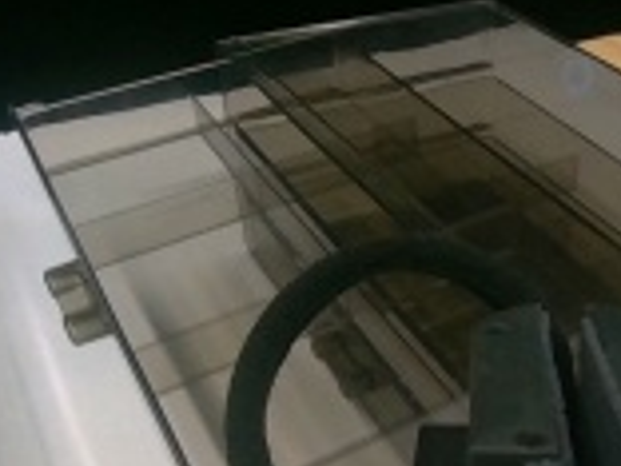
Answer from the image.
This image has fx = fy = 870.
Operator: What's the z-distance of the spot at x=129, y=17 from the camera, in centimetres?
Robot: 127.8
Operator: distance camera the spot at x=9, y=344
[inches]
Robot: 15.4
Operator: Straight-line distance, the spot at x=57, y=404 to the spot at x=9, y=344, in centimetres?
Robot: 4.8
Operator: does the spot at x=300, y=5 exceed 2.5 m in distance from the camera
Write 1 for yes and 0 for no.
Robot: 0
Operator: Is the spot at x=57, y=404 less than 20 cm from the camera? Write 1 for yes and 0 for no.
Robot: 0
